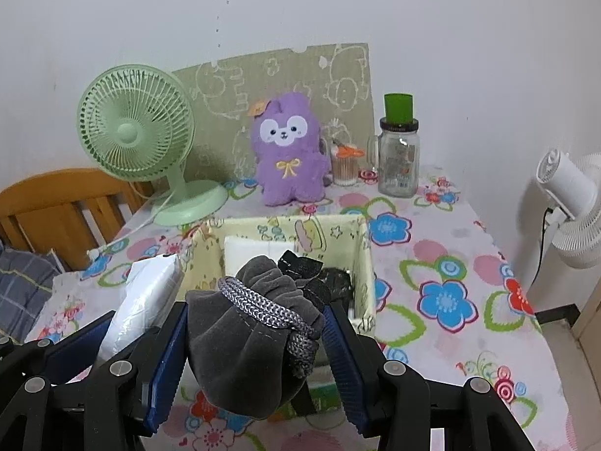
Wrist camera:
Which of these is longer in real life, the purple plush toy or the dark grey drawstring pouch?
Answer:
The purple plush toy.
For a robot that picked up the dark grey drawstring pouch, which way would it carry it to reach the green desk fan, left or right in the frame?
Answer:
Left.
Is the purple plush toy a place that the dark grey drawstring pouch reaches by moving closer to the camera or farther from the camera?
Answer:
Farther.
Does the dark grey drawstring pouch need to move down or up in the image so that it reaches the green desk fan?
Answer:
Up.
in this photo, which way does the green desk fan have to slide to end up at the purple plush toy: right or left?
Answer:
Right.
